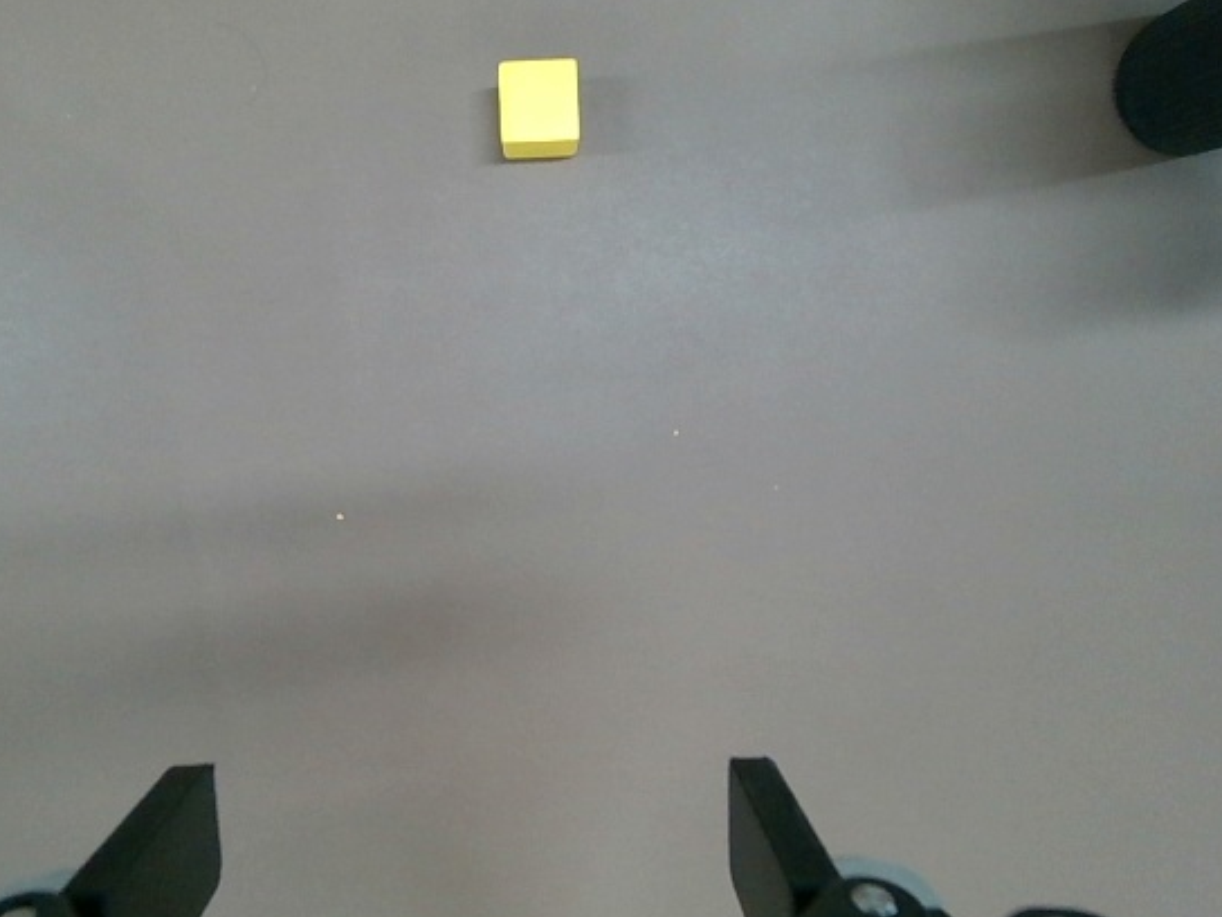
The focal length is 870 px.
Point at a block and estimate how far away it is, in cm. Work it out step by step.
Position in the image: (540, 104)
Endpoints: (539, 59), (539, 160)
Size in the image = 160 - 59 = 101 px
Actual size ≈ 6.1 cm
Distance = focal length * actual size / size in the image = 870 * 6.1 / 101 = 52.5 cm
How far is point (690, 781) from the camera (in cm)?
64.5
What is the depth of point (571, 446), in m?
0.614
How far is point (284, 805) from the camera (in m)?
0.652
